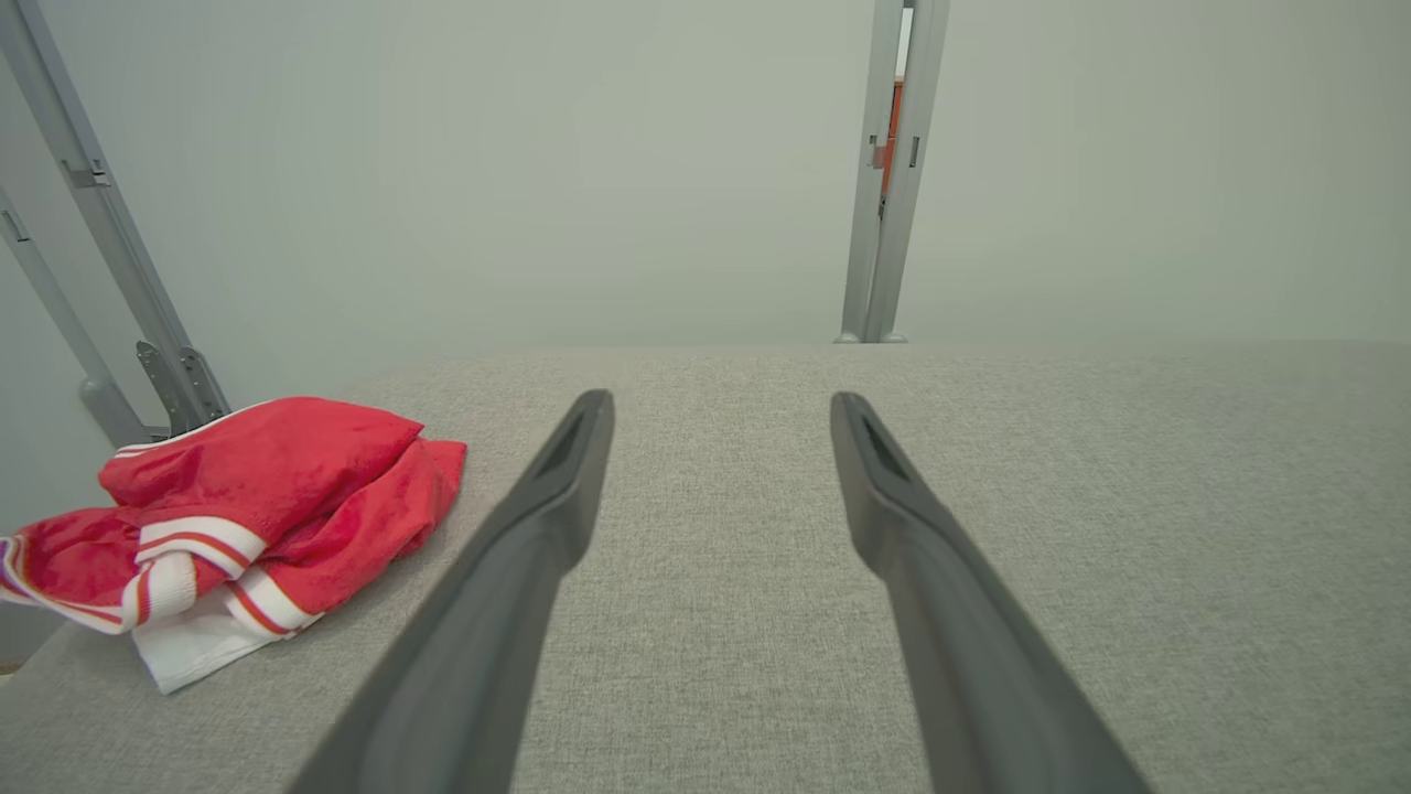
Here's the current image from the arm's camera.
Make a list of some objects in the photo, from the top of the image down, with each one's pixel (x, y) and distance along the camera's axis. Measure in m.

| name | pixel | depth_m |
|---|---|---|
| metal frame post | [890, 30] | 0.585 |
| metal frame post | [924, 33] | 0.586 |
| red velvet garment | [289, 506] | 0.228 |
| white cloth | [180, 650] | 0.206 |

